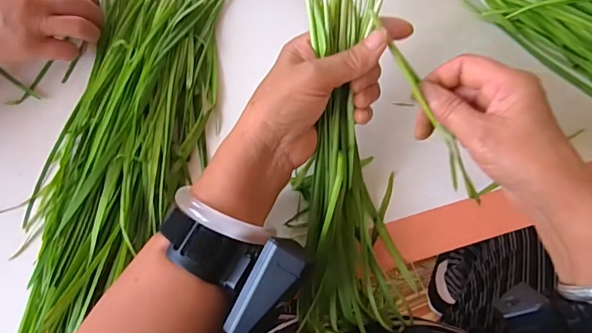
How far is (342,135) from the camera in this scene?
12.96 inches

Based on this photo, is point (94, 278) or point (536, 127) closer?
point (536, 127)

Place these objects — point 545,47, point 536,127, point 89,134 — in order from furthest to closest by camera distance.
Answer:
point 545,47, point 89,134, point 536,127

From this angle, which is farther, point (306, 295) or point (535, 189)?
point (306, 295)

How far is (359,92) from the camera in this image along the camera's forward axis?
30.7 cm

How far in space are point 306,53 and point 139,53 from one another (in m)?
0.170

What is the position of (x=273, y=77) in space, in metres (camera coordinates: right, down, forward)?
(-0.015, -0.061, 0.290)

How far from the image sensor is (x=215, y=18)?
1.359 feet

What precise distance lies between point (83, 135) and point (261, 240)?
0.644 feet

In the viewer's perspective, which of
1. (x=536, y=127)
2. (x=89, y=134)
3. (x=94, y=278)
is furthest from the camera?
(x=89, y=134)

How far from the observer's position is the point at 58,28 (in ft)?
1.166

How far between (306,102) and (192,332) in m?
0.162

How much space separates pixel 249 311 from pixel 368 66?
0.586ft

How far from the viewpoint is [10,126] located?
1.233 ft

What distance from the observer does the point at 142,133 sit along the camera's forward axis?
352mm

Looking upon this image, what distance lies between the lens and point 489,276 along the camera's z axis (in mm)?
601

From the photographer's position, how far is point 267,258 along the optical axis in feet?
0.919

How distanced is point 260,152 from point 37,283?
0.202 m

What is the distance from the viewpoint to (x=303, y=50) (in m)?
0.303

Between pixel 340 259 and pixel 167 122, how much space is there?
0.181 metres

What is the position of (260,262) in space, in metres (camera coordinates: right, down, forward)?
(-0.023, 0.061, 0.281)

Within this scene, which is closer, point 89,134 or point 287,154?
point 287,154

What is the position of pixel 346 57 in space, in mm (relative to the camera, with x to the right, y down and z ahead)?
(34, -74, 287)
